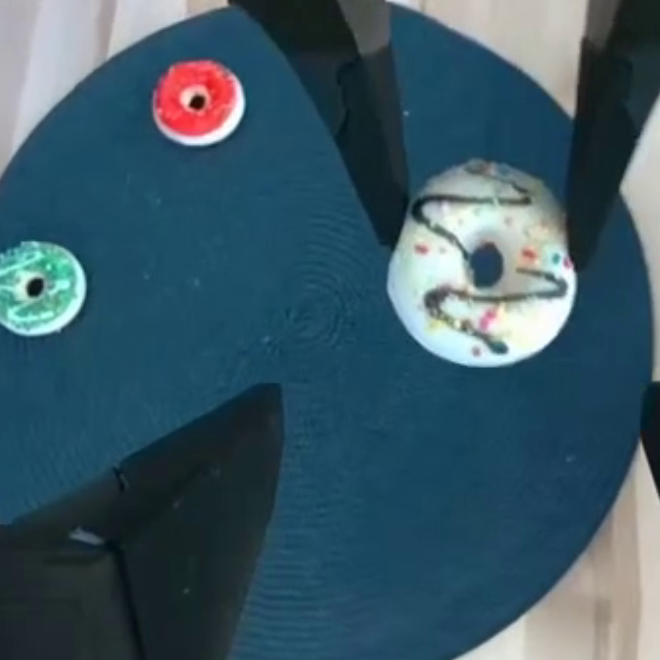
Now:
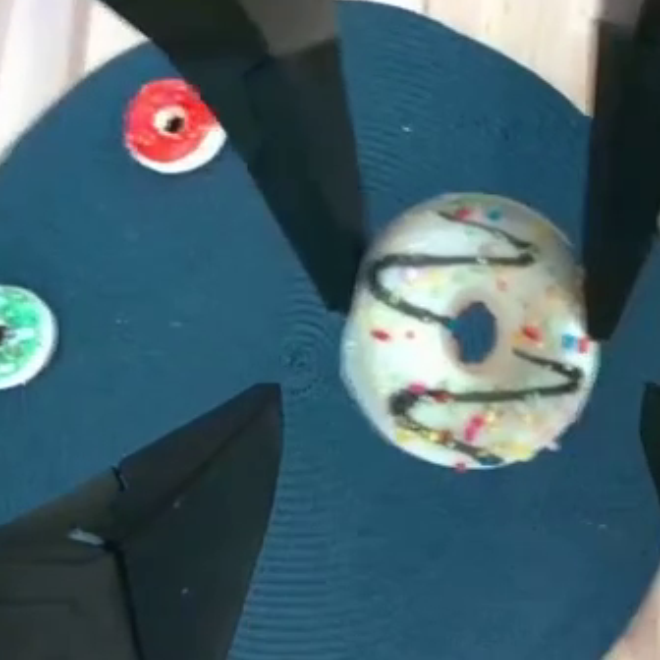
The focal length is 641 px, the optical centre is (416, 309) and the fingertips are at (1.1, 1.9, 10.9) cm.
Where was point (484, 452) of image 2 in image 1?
[495, 339]
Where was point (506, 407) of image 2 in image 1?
[512, 305]
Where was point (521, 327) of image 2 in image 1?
[522, 250]
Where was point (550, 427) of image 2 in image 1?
[544, 324]
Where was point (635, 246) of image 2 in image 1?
[602, 204]
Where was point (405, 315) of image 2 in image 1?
[439, 236]
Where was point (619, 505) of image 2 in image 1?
[586, 437]
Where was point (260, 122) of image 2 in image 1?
[345, 104]
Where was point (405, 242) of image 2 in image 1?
[441, 188]
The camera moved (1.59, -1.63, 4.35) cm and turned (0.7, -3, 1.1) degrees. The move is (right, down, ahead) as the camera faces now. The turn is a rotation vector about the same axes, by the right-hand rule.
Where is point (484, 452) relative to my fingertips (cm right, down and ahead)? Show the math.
In image 1: (495, 339)
Lens distortion: small
Corrected for the turn = (495, 339) rotated by (-0.7, 3, -1.1) degrees = (530, 345)
Shift in y = 345 - 452 = -107 px
Pixels from centre = 345 - 309 = 36 px
Depth = (focal length · move down - pixels from centre · move ahead) / shift = (641 · (-1.63) - 36 · 4.35) / (-107) = (-1044.83 - 156.6) / (-107) = -1201.43 / (-107) = 11.2 cm
Right of the camera = (x - centre x) · depth / focal length = (484 - 416) · 11.2 / 641 = 1.2 cm
Down from the camera = (y - centre y) · depth / focal length = (452 - 309) · 11.2 / 641 = 2.5 cm
From the fingertips = (right, down, depth) - fingertips = (1.2, 2.5, 11.2) - (1.1, 1.9, 10.9) = (0.1, 0.6, 0.3) cm
Is that point where the fingertips would close? yes
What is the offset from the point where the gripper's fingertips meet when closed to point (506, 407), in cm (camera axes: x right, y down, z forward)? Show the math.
In image 1: (512, 305)
Lens distortion: small
Corrected for the turn = (512, 305) rotated by (-0.7, 3, -1.1) degrees = (547, 311)
Shift in y = 311 - 407 = -96 px
Pixels from centre = 311 - 309 = 2 px
Depth = (focal length · move down - pixels from centre · move ahead) / shift = (641 · (-1.63) - 2 · 4.35) / (-96) = (-1044.83 - 8.7) / (-96) = -1053.53 / (-96) = 11.0 cm
Right of the camera = (x - centre x) · depth / focal length = (506 - 416) · 11.0 / 641 = 1.5 cm
Down from the camera = (y - centre y) · depth / focal length = (407 - 309) · 11.0 / 641 = 1.7 cm
From the fingertips = (right, down, depth) - fingertips = (1.5, 1.7, 11.0) - (1.1, 1.9, 10.9) = (0.4, -0.2, 0.1) cm
Is that point where the fingertips would close? yes
